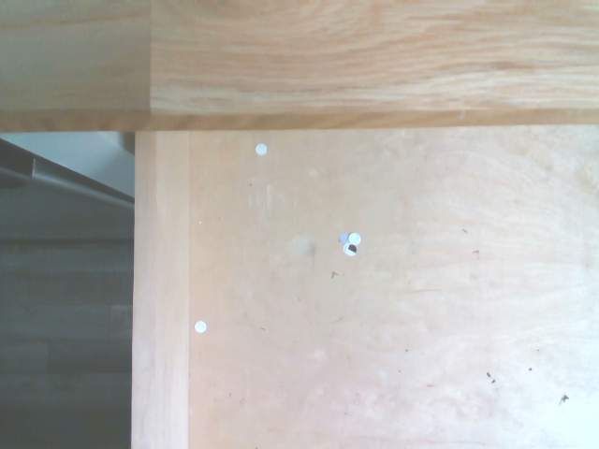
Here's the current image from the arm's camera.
Estimate the distance that separates the spot at pixel (104, 421) and the spot at pixel (65, 242). Use cm. Round it. Leave out the unit. 36
Is the spot at pixel (358, 53) nearer the camera than the spot at pixel (74, 332) is? True or false? true
I want to know how far the spot at pixel (104, 421) is from the camera. Use cm. Round it. Leave out the unit. 110
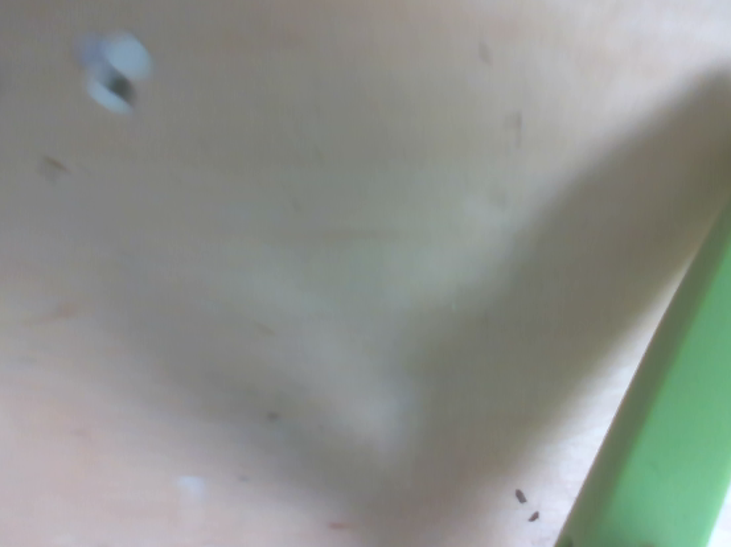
Estimate the distance that separates the spot at pixel (365, 145) and the spot at pixel (654, 161). Use cm. Round it. Leave out the unit. 4
I want to know how far the spot at pixel (654, 161) is from the camera. Use cm. Round it. Leave out the unit. 12
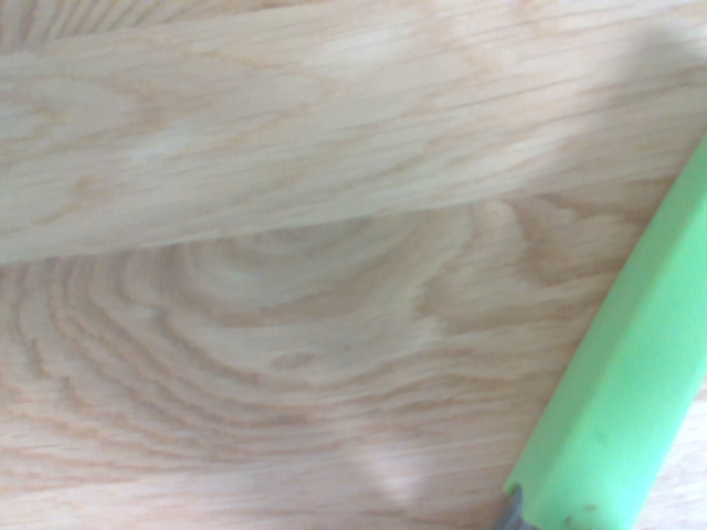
Estimate the distance that separates the spot at pixel (567, 299) and the spot at pixel (244, 28). Use cm. Round it. Leave out the unit. 10
I want to know how far the spot at pixel (3, 427) is from the camera. Use cm. Round it. Leave out the unit. 15
